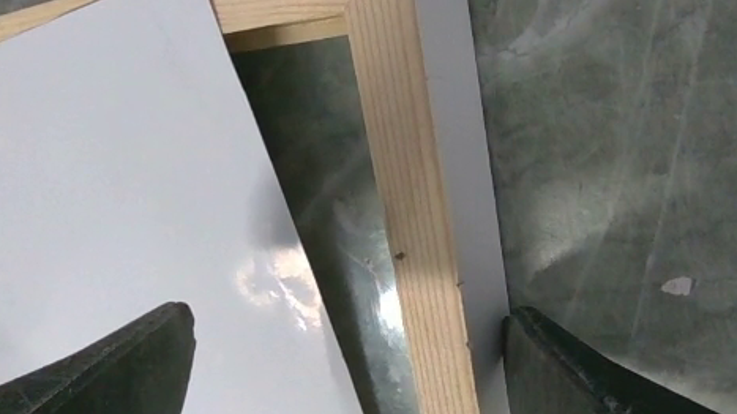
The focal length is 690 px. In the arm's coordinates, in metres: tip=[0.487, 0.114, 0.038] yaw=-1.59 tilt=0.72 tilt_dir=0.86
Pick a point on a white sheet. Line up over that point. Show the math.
White sheet: at (38, 193)
Where the gripper would land: (401, 279)
Gap right in the image ≈ -0.123 m
Gap up in the image ≈ 0.001 m
Image right, in the arm's axes = (cos(yaw), sin(yaw)) = (cos(-1.59), sin(-1.59)) = (-0.019, -1.000)
Image up, in the arm's axes = (-sin(yaw), cos(yaw)) = (1.000, -0.019)
Move = gap right × image right + gap up × image up = -0.123 × (-0.019, -1.000) + 0.001 × (1.000, -0.019) = (0.003, 0.123) m
Goal = tip + move = (0.487, 0.114) + (0.003, 0.123) = (0.490, 0.237) m
Distance to move = √(0.003² + 0.123²) = 0.123 m
Already lined up (within 0.02 m)? 0.123 ≥ 0.02, so no
